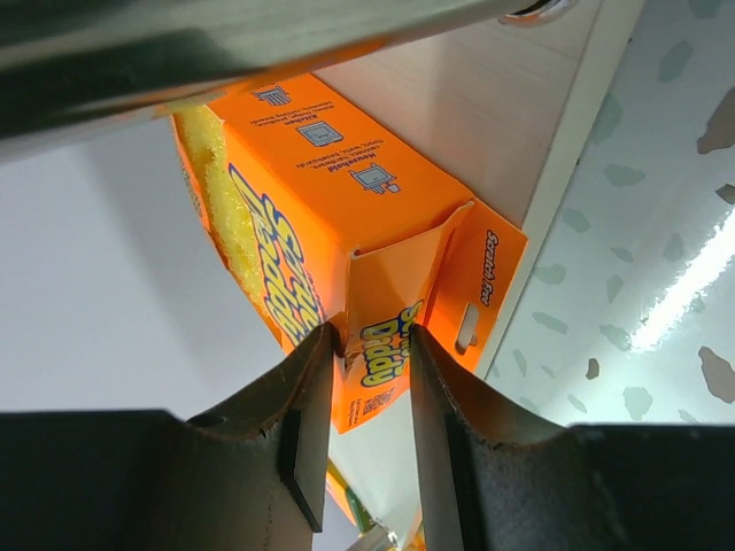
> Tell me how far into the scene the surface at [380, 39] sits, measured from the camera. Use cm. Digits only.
6.3
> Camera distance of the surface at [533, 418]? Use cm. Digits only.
7.4
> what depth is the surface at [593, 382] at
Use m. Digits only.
0.212
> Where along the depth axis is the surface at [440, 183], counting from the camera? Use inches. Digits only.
4.9
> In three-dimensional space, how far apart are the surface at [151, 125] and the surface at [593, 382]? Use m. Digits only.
0.351
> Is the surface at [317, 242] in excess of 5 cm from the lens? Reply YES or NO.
YES.
